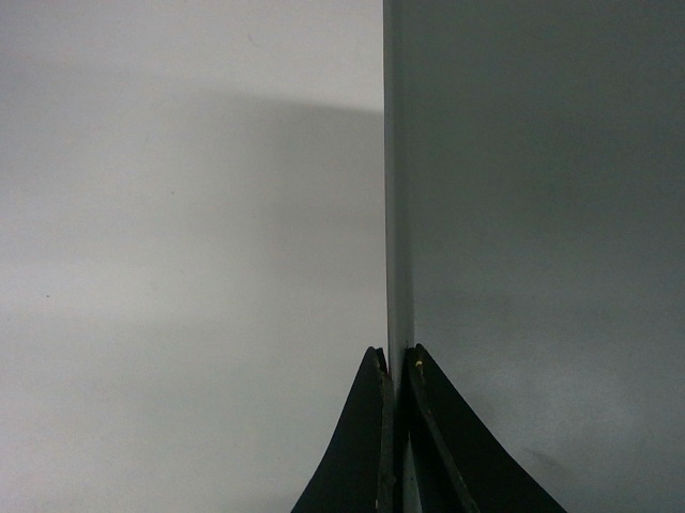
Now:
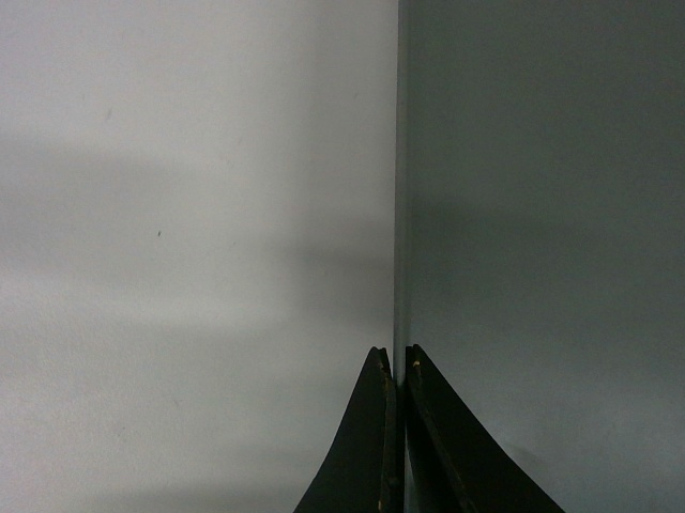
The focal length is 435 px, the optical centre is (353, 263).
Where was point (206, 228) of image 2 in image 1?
[222, 177]
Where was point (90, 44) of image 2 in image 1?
[163, 95]
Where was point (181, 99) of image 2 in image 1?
[208, 117]
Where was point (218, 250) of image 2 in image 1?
[229, 187]
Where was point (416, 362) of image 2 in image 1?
on the gripper
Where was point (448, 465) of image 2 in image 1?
on the gripper
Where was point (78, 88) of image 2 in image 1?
[158, 115]
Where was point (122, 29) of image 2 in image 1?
[179, 87]
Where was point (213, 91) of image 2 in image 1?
[225, 111]
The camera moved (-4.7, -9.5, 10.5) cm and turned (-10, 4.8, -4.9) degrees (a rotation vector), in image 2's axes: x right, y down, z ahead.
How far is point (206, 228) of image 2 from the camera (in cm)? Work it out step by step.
Same point in image 1: (222, 177)
Lens distortion: small
Corrected for the turn = (222, 177) rotated by (10, -4.8, 4.9) degrees = (185, 77)
Shift in y = 77 − 228 = -151 px
Pixels from centre = 77 − 263 = -186 px
Depth = (focal length × move down − pixels from centre × move ahead) ÷ shift = (435 × (-9.5) − (-186) × 10.5) ÷ (-151) = (-4132.5 − (-1953)) ÷ (-151) = -2179.5 ÷ (-151) = 14.4 cm
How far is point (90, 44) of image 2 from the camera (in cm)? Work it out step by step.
Same point in image 1: (163, 95)
Lens distortion: small
Corrected for the turn = (163, 95) rotated by (10, -4.8, 4.9) degrees = (118, -30)
Shift in y = -30 − 44 = -74 px
Pixels from centre = -30 − 263 = -293 px
Depth = (focal length × move down − pixels from centre × move ahead) ÷ shift = (435 × (-9.5) − (-293) × 10.5) ÷ (-74) = (-4132.5 − (-3076.5)) ÷ (-74) = -1056 ÷ (-74) = 14.3 cm
